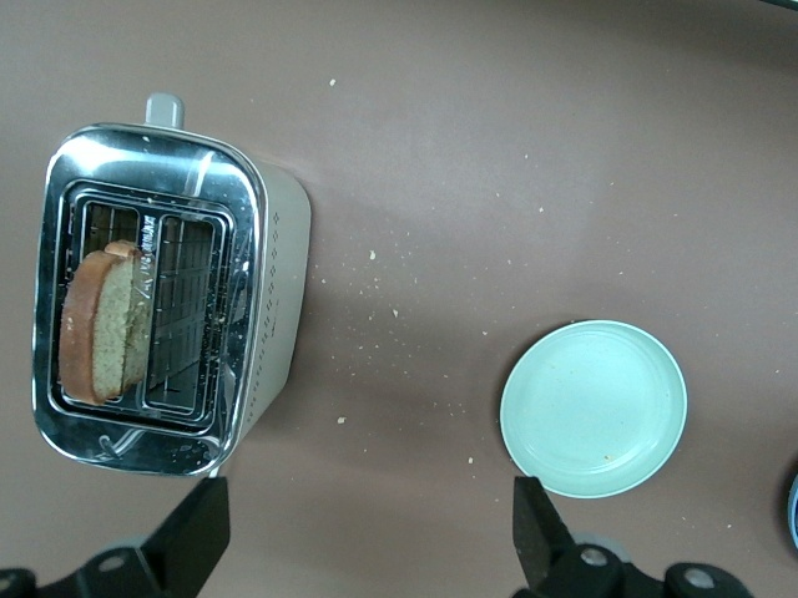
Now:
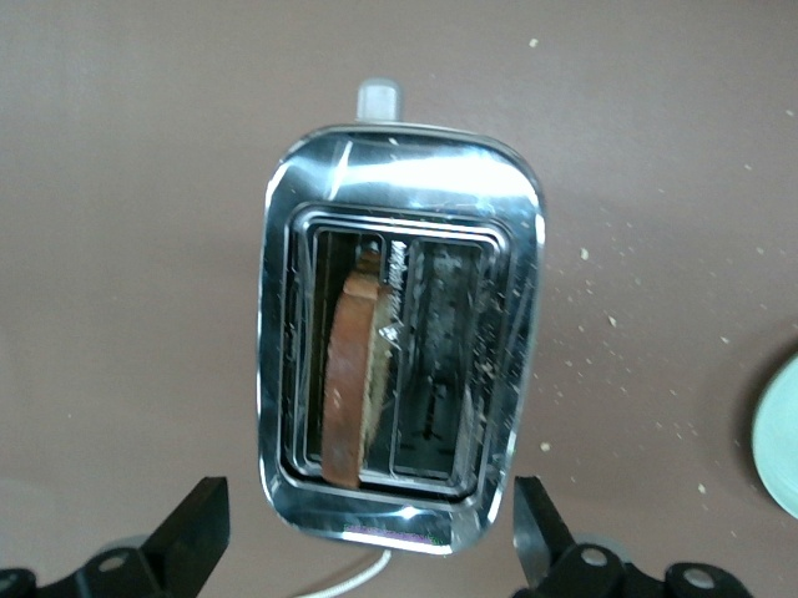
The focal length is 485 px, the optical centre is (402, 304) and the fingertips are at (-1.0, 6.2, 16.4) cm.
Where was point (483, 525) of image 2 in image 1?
[219, 452]
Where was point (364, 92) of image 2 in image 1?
[150, 103]
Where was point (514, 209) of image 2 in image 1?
[235, 197]
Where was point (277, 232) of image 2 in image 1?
[53, 201]
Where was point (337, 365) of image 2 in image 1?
[73, 298]
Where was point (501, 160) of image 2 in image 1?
[226, 159]
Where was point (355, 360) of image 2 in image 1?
[88, 296]
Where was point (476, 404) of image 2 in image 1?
[212, 348]
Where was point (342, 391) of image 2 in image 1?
[74, 318]
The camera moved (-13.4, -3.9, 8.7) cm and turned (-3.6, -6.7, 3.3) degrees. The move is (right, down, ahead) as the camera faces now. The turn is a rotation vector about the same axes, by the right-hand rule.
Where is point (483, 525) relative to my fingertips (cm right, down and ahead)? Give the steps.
Match in image 1: (219, 452)
Lens distortion: small
With the camera's turn undone = (219, 452) rotated by (3.6, 6.7, -3.3) degrees = (291, 423)
Disparity in x = 291 - 483 = -192 px
Pixels from centre = 291 - 402 = -111 px
Depth = (focal length * move right - pixels from centre * move ahead) / disparity = (485 * (-13.4) - (-111) * 8.7) / (-192) = (-6499 - (-965.7)) / (-192) = -5533.3 / (-192) = 28.8 cm
Right of the camera = (x - centre x) * depth / focal length = (483 - 402) * 28.8 / 485 = 4.8 cm
Down from the camera = (y - centre y) * depth / focal length = (525 - 304) * 28.8 / 485 = 13.1 cm
From the fingertips = (right, down, depth) - fingertips = (4.8, 13.1, 28.8) - (-1.0, 6.2, 16.4) = (5.8, 6.9, 12.4) cm
Would the fingertips close on that exact spot? no
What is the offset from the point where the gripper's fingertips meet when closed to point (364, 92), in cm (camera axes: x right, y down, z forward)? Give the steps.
Match in image 1: (150, 103)
Lens distortion: small
With the camera's turn undone = (150, 103) rotated by (3.6, 6.7, -3.3) degrees = (201, 91)
Disparity in x = 201 - 364 = -163 px
Pixels from centre = 201 - 402 = -201 px
Depth = (focal length * move right - pixels from centre * move ahead) / disparity = (485 * (-13.4) - (-201) * 8.7) / (-163) = (-6499 - (-1748.7)) / (-163) = -4750.3 / (-163) = 29.1 cm
Right of the camera = (x - centre x) * depth / focal length = (364 - 402) * 29.1 / 485 = -2.3 cm
Down from the camera = (y - centre y) * depth / focal length = (92 - 304) * 29.1 / 485 = -12.7 cm
From the fingertips = (right, down, depth) - fingertips = (-2.3, -12.7, 29.1) - (-1.0, 6.2, 16.4) = (-1.3, -18.9, 12.7) cm
Would the fingertips close on that exact spot? no
